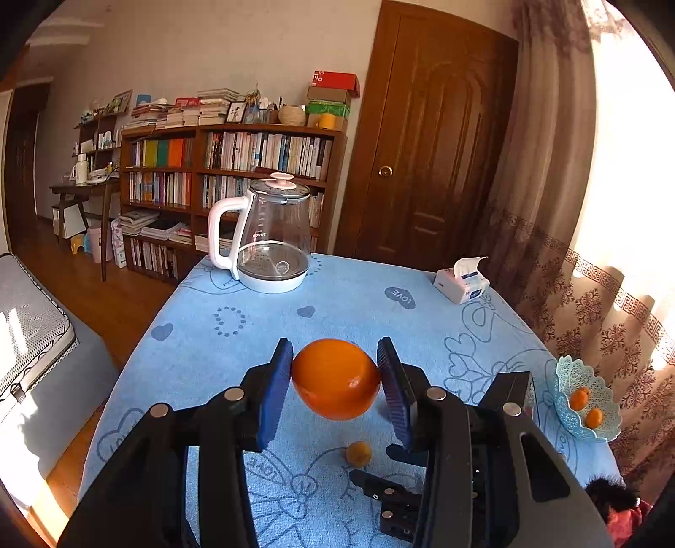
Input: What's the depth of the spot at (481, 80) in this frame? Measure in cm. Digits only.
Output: 98
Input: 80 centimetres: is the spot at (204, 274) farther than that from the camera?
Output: no
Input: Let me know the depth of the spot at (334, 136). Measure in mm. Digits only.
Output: 1070
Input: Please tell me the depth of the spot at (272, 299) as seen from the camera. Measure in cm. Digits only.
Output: 44
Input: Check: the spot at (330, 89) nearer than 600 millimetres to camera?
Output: no
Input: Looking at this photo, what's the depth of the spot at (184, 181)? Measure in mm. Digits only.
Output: 1350
